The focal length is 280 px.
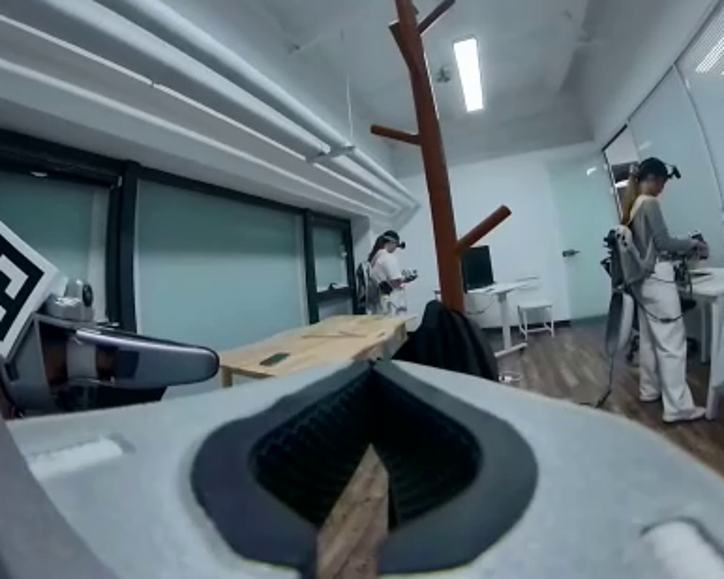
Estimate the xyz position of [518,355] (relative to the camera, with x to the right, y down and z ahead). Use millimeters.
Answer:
(1794, 817, 3099)

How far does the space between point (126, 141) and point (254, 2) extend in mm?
1700

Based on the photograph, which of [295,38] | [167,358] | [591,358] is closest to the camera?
[167,358]

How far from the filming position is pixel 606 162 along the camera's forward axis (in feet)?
9.888

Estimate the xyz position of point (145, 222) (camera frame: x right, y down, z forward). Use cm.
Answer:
(-130.0, -34.6, 142.3)

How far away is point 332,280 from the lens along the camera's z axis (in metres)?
3.342

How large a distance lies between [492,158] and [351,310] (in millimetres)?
3066

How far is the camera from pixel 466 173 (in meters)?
3.938

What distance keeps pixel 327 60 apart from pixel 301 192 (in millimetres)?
1618

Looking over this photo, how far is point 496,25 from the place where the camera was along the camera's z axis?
1.962 meters

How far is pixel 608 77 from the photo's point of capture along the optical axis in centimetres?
210.2

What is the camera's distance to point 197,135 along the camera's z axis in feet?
4.430

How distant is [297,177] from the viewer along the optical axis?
2188 millimetres

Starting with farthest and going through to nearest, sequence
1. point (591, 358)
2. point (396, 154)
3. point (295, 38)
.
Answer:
point (396, 154), point (591, 358), point (295, 38)

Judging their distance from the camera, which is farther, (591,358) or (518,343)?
(518,343)

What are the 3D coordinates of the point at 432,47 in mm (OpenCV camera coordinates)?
(785, -2588, 2314)

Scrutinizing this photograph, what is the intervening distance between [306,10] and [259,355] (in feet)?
9.042

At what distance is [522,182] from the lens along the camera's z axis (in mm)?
3602

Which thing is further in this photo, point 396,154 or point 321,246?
point 396,154

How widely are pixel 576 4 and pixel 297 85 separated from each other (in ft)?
10.188

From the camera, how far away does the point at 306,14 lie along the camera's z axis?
1.730 meters

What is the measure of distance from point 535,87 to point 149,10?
4.574 metres

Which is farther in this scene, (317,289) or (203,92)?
(317,289)
